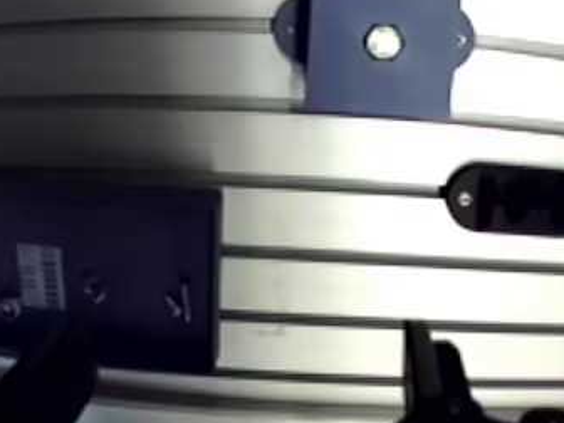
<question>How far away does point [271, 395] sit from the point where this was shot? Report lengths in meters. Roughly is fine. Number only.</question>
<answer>0.47</answer>
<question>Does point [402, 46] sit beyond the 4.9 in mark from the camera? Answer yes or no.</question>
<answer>yes</answer>
